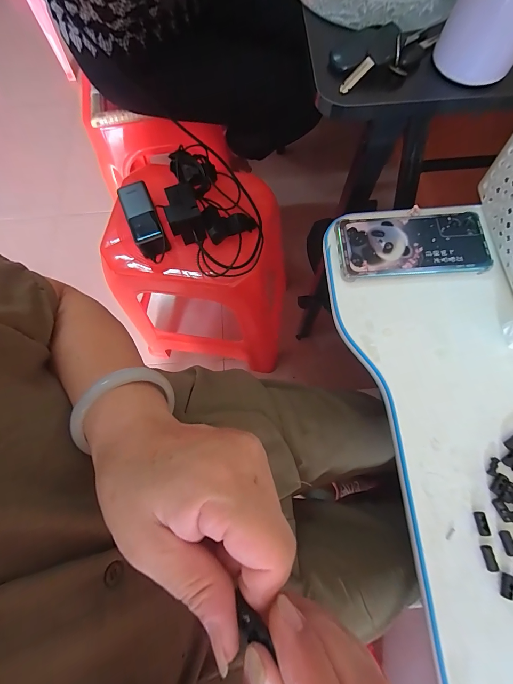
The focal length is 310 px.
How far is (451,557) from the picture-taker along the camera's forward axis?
0.273 metres

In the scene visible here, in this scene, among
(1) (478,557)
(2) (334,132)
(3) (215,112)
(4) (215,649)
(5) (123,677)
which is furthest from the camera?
(2) (334,132)

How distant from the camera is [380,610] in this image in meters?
0.359

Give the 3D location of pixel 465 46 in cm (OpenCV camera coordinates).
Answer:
(19.4, -27.4, 29.1)

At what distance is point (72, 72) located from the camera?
4.865 feet

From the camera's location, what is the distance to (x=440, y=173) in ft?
1.562

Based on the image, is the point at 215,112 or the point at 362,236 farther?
the point at 215,112

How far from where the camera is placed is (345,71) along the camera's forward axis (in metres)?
0.315

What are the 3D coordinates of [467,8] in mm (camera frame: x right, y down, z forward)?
(188, -297, 279)

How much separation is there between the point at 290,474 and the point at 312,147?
1.303 meters

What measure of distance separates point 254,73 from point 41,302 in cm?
64.1

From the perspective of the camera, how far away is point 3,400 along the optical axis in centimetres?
18.6

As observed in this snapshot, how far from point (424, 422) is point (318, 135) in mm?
1323

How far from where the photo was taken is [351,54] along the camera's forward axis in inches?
12.46

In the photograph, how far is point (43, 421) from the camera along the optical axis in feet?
0.663

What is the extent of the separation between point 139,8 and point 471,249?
557 millimetres

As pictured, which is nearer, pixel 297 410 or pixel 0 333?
pixel 0 333

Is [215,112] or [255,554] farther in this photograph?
[215,112]

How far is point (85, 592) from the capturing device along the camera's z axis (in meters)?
0.181

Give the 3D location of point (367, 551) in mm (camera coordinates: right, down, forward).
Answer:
(137, 259, 387)

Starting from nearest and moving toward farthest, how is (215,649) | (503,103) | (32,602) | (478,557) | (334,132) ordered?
1. (215,649)
2. (32,602)
3. (478,557)
4. (503,103)
5. (334,132)

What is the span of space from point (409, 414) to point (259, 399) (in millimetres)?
170

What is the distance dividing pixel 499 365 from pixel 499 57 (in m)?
0.292
